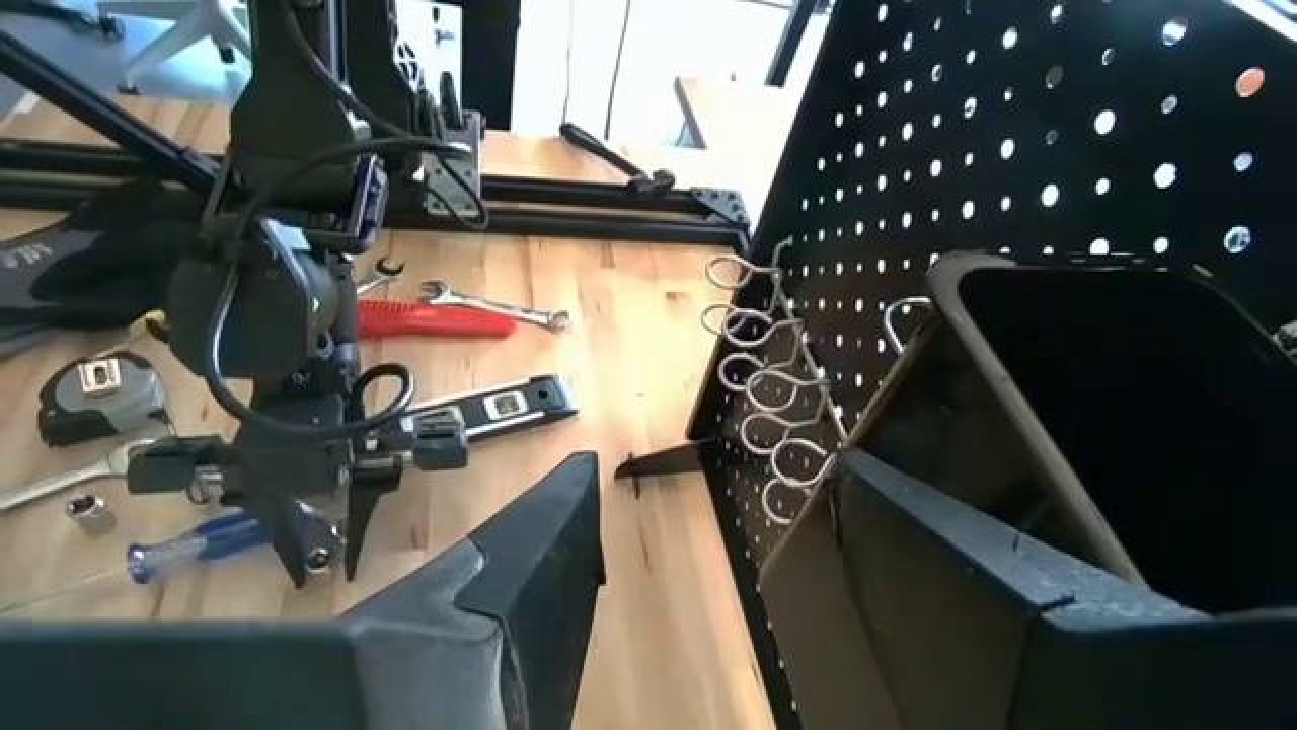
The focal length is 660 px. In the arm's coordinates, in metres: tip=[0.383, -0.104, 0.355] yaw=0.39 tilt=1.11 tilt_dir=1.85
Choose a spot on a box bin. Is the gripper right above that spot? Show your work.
Box bin: at (1135, 424)
Going straight down, the gripper lands: below the image
Gap right in the image ≈ 0.119 m
Gap up in the image ≈ 0.043 m
Image right, in the arm's axes = (cos(yaw), sin(yaw)) = (cos(0.39), sin(0.39)) = (0.925, 0.380)
Image up, in the arm's axes = (-sin(yaw), cos(yaw)) = (-0.380, 0.925)
Move = gap right × image right + gap up × image up = 0.119 × (0.925, 0.380) + 0.043 × (-0.380, 0.925) = (0.094, 0.085) m
Goal = tip + move = (0.383, -0.104) + (0.094, 0.085) = (0.477, -0.019) m
Distance to move = √(0.094² + 0.085²) = 0.127 m
Lined up (within 0.02 m)? 0.127 ≥ 0.02, so no
